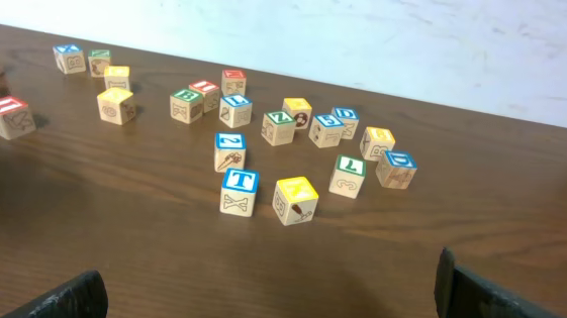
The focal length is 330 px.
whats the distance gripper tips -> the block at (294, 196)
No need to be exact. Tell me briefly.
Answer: Around 0.19 metres to the block at (294, 196).
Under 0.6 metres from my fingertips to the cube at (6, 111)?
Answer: Yes
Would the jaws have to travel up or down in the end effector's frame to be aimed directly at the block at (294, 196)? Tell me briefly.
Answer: It's down.
